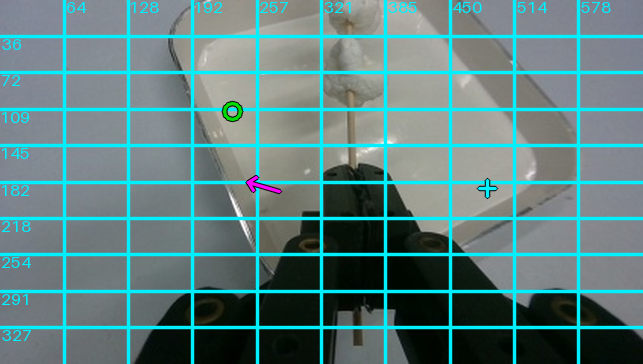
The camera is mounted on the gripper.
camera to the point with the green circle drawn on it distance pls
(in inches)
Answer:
around 5.9in
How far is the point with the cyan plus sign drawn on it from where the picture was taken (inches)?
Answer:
around 5.9in
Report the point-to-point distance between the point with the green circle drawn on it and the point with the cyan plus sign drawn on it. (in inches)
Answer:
around 4.8in
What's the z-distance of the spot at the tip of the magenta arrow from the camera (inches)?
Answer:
around 5.4in
